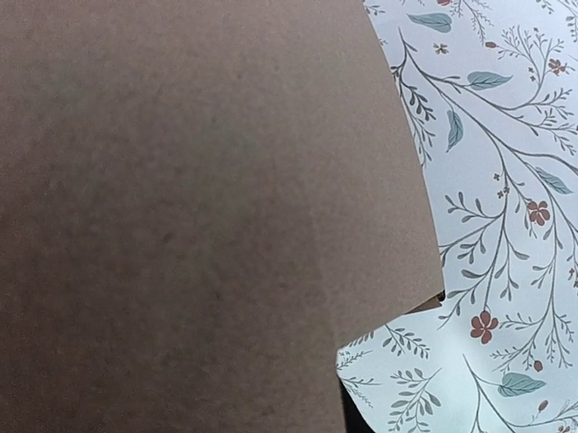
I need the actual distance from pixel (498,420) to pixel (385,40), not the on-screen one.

about 271 mm

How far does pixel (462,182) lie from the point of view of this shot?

about 164 mm

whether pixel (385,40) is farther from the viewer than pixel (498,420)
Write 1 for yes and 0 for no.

1

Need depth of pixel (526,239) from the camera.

about 144 mm

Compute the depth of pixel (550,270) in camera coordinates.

about 136 mm

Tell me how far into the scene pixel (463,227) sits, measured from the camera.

about 161 mm

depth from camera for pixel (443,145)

about 170 mm

